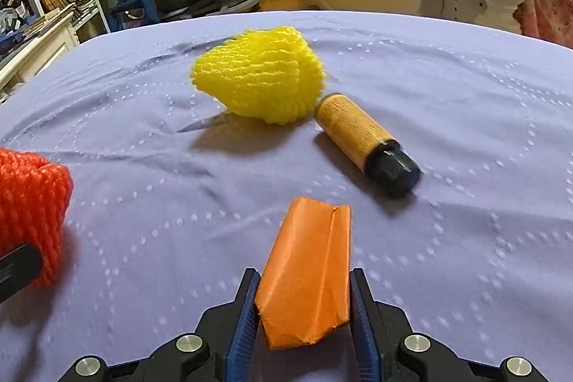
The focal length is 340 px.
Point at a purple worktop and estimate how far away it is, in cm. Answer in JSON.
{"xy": [498, 226], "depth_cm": 14.1}
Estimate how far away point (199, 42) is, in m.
0.326
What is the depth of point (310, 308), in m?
0.102
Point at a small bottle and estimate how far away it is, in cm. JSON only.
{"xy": [362, 143], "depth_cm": 16.3}
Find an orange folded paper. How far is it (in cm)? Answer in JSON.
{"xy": [310, 276], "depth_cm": 10.8}
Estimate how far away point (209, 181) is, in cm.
18.6
